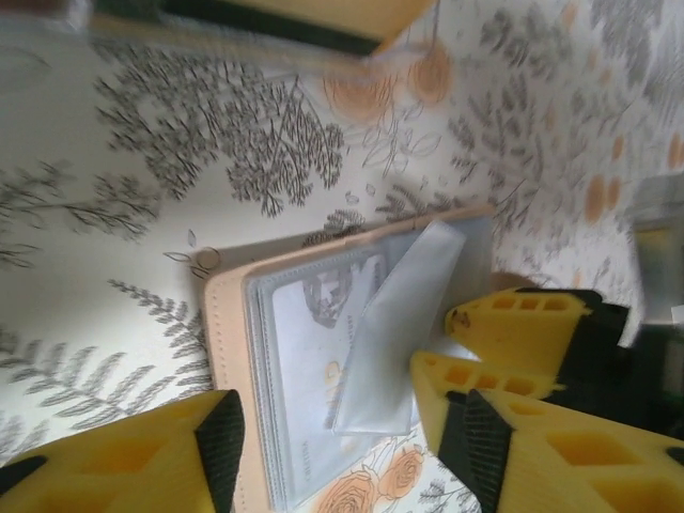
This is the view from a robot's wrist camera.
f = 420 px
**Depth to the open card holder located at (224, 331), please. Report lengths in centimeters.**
about 13.7 cm

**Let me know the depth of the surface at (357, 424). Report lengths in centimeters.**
about 17.4 cm

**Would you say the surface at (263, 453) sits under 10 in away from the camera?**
yes

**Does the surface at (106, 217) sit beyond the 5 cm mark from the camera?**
yes

